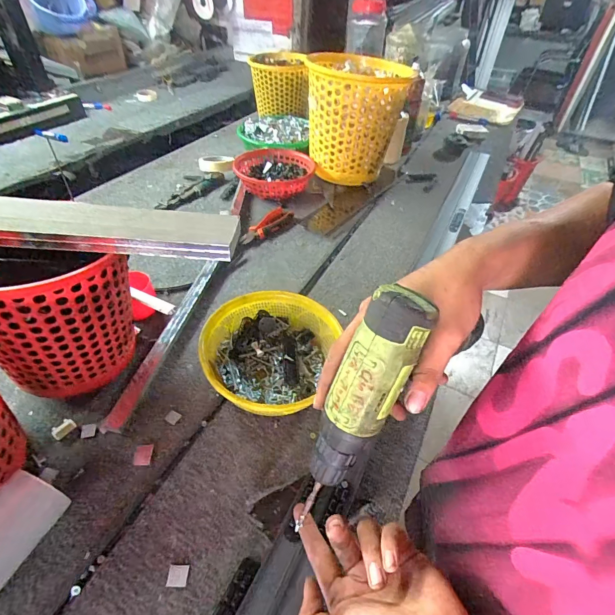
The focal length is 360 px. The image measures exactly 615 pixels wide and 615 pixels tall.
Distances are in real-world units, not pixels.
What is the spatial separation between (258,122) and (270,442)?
82.6cm

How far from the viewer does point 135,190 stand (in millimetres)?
819

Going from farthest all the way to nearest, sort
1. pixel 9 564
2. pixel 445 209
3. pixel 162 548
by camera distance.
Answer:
pixel 445 209
pixel 162 548
pixel 9 564

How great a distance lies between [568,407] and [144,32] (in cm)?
185.1

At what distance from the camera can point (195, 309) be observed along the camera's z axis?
590 mm

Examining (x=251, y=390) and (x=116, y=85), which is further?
(x=116, y=85)

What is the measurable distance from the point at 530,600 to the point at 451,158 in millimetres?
1094

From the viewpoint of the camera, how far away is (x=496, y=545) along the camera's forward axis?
0.282 metres

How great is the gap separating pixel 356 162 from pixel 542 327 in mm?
690

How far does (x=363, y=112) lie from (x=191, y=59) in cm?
119.1

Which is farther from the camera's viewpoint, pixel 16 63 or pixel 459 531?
pixel 16 63

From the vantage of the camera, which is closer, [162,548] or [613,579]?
[613,579]

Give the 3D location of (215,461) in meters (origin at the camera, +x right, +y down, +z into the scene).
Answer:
(-0.111, 0.185, 0.437)

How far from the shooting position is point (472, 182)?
99.7cm

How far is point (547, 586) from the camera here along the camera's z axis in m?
0.232

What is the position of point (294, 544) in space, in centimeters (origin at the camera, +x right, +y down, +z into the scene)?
(-1.4, 24.3, 37.2)

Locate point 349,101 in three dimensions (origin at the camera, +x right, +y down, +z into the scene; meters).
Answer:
(0.088, -0.431, 0.762)

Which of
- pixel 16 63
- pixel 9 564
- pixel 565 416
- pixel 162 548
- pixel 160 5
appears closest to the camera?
pixel 565 416

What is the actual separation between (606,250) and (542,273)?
0.117 metres

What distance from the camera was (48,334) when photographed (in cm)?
37.9

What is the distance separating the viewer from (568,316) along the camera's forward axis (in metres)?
0.260

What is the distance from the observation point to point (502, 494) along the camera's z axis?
11.19 inches

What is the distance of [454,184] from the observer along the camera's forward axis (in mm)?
984
